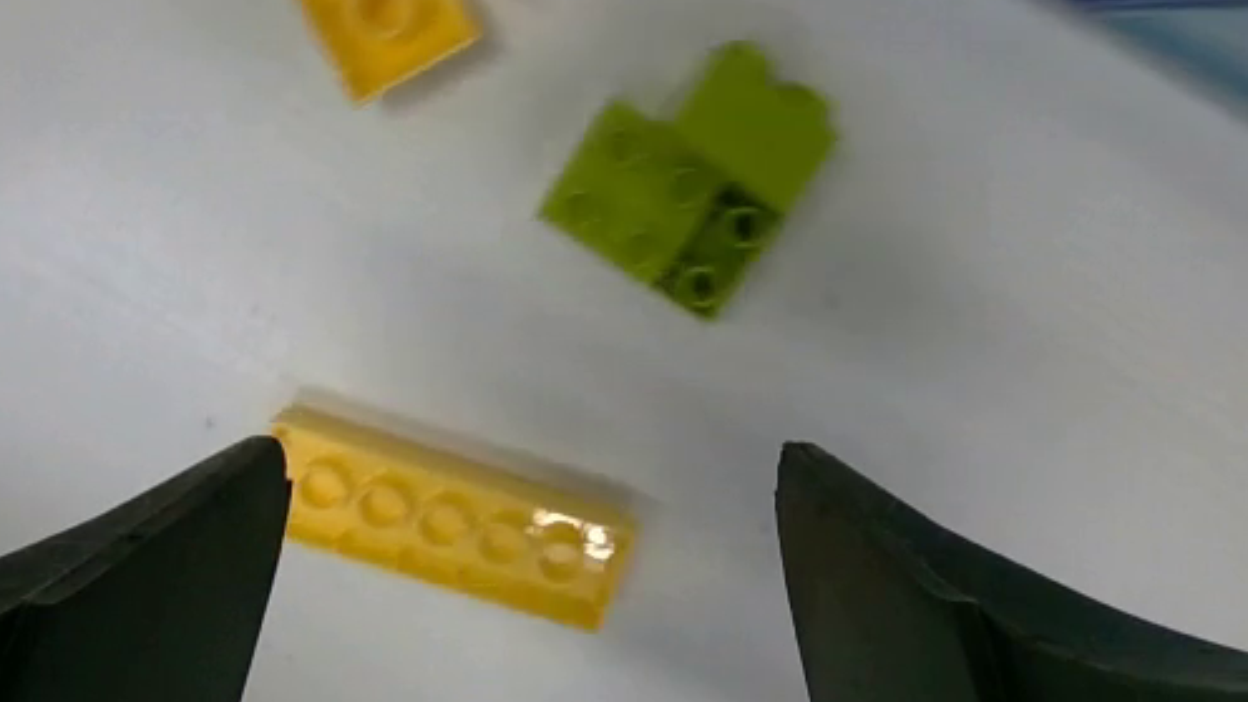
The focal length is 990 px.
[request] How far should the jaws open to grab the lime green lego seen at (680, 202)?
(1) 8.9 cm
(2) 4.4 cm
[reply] 2
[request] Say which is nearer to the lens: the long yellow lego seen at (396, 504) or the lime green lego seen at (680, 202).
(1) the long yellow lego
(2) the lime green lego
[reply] 2
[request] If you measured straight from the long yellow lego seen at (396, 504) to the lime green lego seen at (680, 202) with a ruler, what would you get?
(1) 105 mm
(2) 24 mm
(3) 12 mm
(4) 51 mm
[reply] 1
